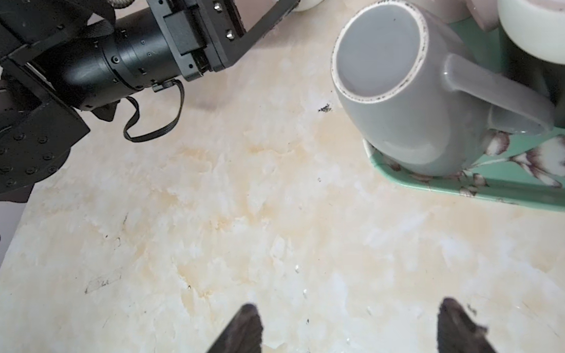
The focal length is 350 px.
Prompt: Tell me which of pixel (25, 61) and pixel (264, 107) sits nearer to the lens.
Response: pixel (25, 61)

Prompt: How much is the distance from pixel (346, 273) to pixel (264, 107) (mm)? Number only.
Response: 172

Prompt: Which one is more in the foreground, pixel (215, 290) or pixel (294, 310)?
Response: pixel (294, 310)

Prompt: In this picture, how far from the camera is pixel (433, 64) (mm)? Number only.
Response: 140

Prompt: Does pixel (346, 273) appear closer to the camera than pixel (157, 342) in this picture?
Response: Yes

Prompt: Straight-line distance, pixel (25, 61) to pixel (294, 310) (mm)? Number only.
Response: 257

